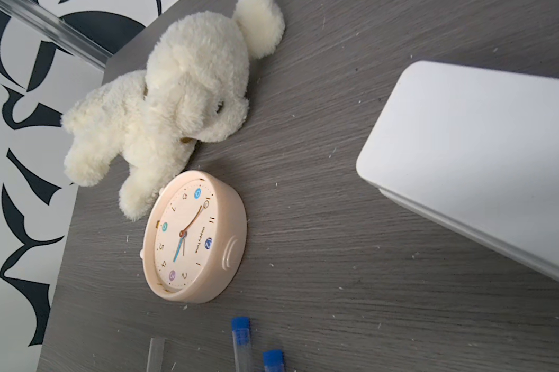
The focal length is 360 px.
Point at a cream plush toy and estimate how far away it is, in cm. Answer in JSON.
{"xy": [176, 103], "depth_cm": 30.7}
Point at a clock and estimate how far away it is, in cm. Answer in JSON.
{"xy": [194, 240], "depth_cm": 34.0}
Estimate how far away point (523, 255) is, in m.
0.154
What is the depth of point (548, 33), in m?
0.202
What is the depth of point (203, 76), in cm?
30.7
